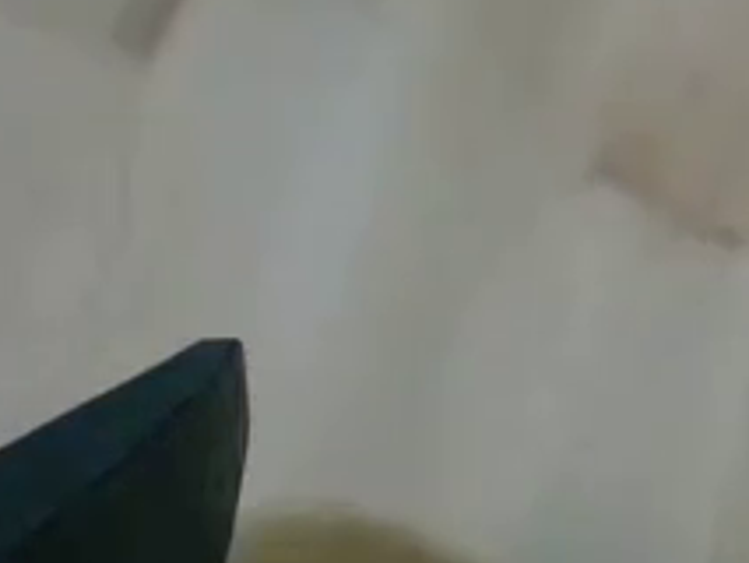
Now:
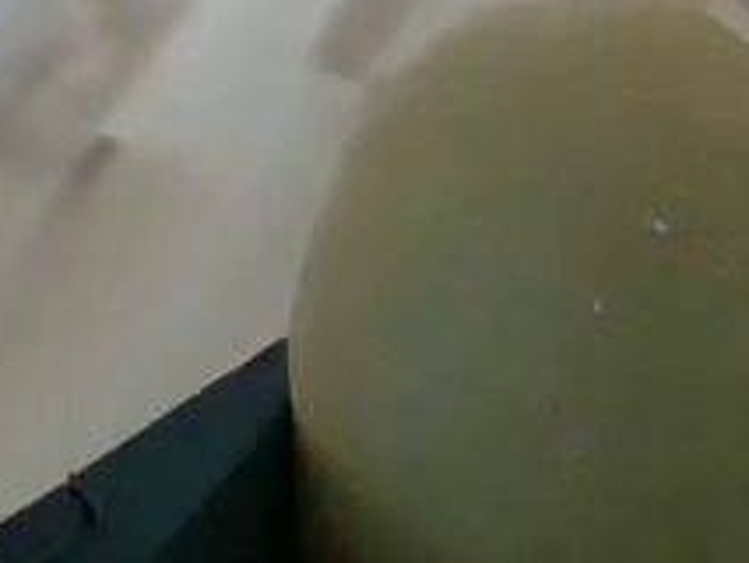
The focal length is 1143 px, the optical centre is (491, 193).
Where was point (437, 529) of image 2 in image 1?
moved
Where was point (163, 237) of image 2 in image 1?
out of view
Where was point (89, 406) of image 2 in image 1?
out of view
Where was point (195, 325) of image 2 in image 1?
out of view
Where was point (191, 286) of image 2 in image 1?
out of view
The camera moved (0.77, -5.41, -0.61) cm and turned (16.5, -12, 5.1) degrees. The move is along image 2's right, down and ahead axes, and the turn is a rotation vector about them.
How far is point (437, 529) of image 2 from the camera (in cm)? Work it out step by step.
Match in image 1: it moved, so can't triangulate
Depth by eye ≈ 7.8 cm
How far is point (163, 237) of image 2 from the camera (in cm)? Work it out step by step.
Match in image 1: out of view, so can't triangulate
Depth by eye ≈ 30.0 cm
